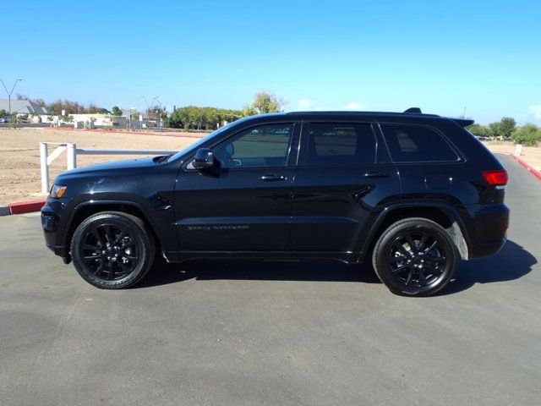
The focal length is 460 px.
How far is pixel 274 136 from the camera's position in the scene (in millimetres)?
4863

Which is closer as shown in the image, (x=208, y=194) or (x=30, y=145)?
(x=208, y=194)

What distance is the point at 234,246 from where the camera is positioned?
4.78m

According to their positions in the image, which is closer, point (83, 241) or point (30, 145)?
point (83, 241)

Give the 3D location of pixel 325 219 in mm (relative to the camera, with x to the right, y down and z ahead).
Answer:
(560, 167, 4688)

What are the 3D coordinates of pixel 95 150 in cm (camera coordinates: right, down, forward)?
(-366, -109, 973)

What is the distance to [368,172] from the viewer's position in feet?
15.4

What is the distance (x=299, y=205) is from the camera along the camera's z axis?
467 centimetres

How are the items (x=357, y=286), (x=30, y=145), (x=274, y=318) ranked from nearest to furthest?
1. (x=274, y=318)
2. (x=357, y=286)
3. (x=30, y=145)

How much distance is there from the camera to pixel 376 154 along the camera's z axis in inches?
188

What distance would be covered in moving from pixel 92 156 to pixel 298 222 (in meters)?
19.6

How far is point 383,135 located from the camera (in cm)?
482

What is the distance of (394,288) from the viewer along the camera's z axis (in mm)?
4848

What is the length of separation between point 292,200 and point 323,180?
374 millimetres

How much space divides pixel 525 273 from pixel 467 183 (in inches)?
75.0

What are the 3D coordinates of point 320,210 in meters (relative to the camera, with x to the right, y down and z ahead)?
(0.51, 0.07, 4.68)

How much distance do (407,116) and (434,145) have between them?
0.43 m

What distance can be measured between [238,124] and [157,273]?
2.03 m

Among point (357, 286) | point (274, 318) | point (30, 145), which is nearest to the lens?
point (274, 318)

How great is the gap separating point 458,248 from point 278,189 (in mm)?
1999

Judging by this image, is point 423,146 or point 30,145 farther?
point 30,145

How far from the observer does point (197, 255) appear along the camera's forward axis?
4.83 metres

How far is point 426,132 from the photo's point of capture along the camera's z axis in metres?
4.86
